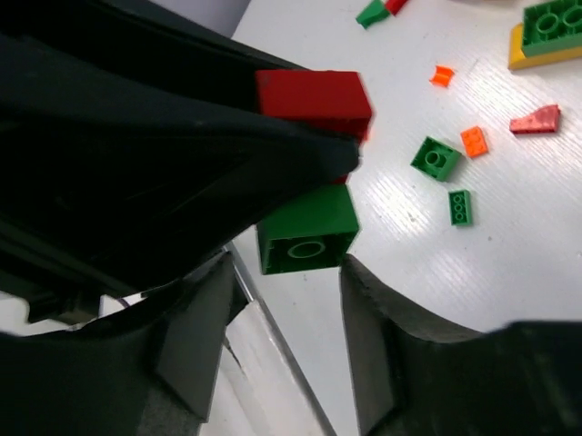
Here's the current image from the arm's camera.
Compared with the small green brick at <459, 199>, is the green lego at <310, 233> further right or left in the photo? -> Left.
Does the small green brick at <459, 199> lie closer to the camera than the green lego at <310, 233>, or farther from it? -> Farther.
